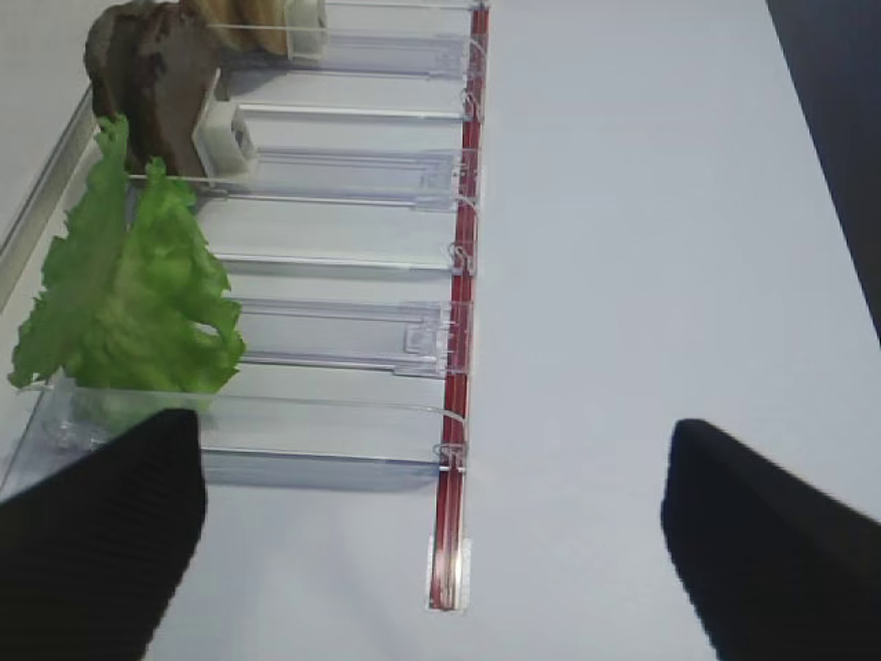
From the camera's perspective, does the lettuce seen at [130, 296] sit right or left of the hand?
left

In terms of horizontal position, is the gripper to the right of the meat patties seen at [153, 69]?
yes

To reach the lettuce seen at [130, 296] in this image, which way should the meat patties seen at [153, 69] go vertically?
down

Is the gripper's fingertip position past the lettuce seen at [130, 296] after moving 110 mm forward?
no

